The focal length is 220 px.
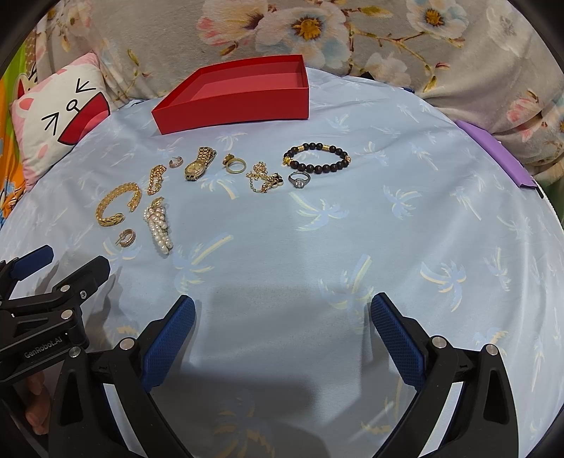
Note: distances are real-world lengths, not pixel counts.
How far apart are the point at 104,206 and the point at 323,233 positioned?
0.237 meters

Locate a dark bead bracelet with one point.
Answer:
(316, 158)

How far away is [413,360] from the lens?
6.2 centimetres

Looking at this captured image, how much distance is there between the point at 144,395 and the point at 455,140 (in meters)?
0.510

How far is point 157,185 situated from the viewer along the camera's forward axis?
201 millimetres

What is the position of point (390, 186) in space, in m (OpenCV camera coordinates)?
(0.106, -0.050, 0.194)

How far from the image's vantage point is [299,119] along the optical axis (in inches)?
11.18

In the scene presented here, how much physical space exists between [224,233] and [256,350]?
0.292 feet

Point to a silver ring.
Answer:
[300, 180]

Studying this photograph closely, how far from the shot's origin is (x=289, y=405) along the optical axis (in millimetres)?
87

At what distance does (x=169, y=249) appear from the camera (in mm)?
149

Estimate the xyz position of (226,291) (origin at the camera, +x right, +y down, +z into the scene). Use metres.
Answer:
(-0.035, 0.034, 0.130)

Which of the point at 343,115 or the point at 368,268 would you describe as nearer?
the point at 368,268

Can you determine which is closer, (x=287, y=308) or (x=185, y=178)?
(x=287, y=308)

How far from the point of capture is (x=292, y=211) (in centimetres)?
17.3

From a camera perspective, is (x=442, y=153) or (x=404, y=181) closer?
(x=404, y=181)

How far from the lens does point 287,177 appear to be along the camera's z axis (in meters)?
0.202

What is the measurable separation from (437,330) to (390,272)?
0.054 m

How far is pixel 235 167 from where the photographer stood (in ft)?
0.708
